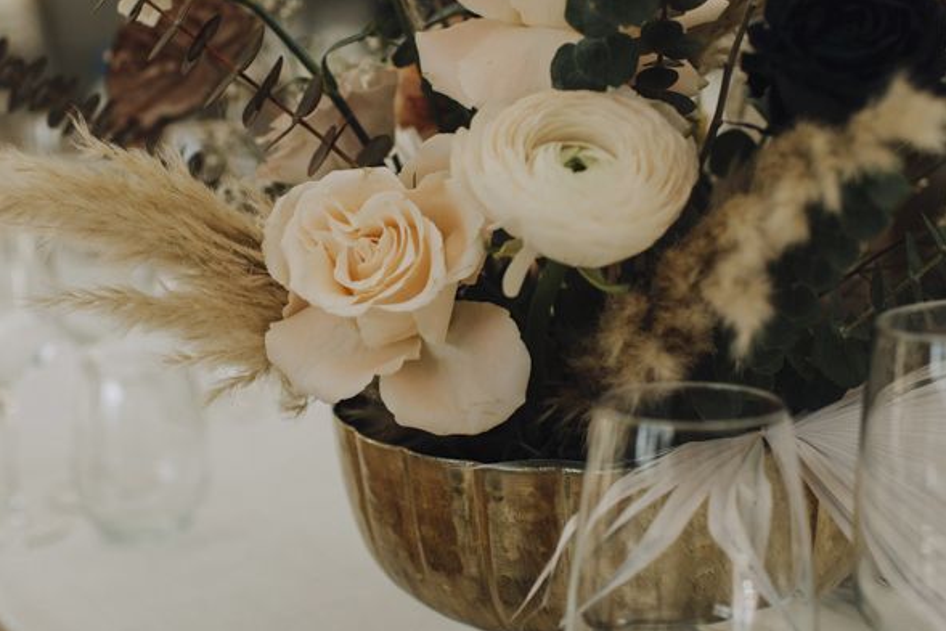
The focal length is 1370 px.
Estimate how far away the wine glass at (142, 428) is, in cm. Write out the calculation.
Edge pixels: (141, 341), (141, 540)
Real size ≈ 15.1 cm
Size in the image = 540 - 341 = 199 px
Distance from the camera = focal length × real size / size in the image = 1370 × 15.1 / 199 = 104.0 cm
